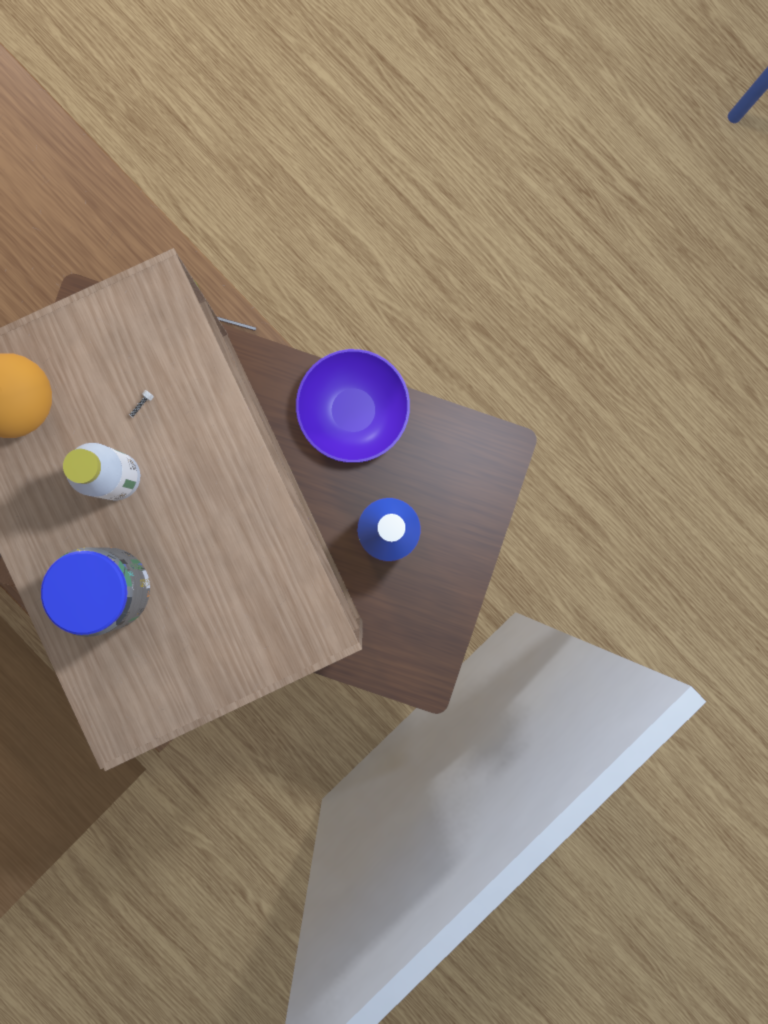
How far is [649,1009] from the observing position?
7.269 ft

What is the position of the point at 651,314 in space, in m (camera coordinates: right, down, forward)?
(0.542, -0.400, 2.261)

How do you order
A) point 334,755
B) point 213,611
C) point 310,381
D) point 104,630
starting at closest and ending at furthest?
point 104,630, point 213,611, point 310,381, point 334,755

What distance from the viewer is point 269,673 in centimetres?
110.1

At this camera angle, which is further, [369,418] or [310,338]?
[310,338]

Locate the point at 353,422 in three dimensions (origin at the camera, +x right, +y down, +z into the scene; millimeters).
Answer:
(-42, -123, 1532)

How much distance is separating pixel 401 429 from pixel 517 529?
0.806 meters

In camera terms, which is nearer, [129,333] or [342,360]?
[129,333]

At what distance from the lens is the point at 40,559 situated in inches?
43.33

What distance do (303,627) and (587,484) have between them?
1256 millimetres

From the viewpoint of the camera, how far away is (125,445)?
3.628 ft

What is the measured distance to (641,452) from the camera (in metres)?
2.251

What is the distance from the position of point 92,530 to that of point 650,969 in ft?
5.399

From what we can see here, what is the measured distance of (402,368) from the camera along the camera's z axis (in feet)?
7.375

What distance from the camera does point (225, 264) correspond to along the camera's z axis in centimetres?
224.8

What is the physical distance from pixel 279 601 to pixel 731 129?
65.76 inches

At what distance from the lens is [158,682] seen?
3.605ft
